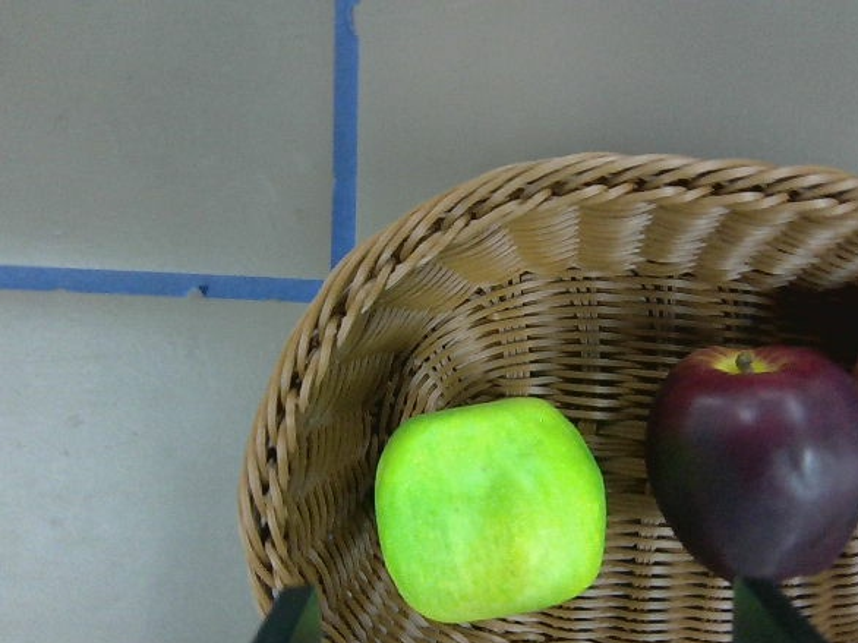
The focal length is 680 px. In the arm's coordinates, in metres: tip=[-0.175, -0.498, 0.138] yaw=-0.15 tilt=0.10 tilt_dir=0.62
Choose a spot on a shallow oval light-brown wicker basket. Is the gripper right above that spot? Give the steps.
Shallow oval light-brown wicker basket: at (554, 279)
Spot straight below the gripper: (498, 527)
Gap right in the picture ≈ 0.031 m
Gap up in the picture ≈ 0.082 m
Picture right, in the arm's axes = (cos(yaw), sin(yaw)) = (cos(-0.15), sin(-0.15)) = (0.989, -0.149)
Picture up, in the arm's axes = (-sin(yaw), cos(yaw)) = (0.149, 0.989)
Move = gap right * picture right + gap up * picture up = 0.031 * (0.989, -0.149) + 0.082 * (0.149, 0.989) = (0.043, 0.076) m
Target = tip + move = (-0.175, -0.498) + (0.043, 0.076) = (-0.132, -0.422) m
Distance to move = sqrt(0.043^2 + 0.076^2) = 0.087 m
Lined up (within 0.02 m)? 0.087 >= 0.02, so no
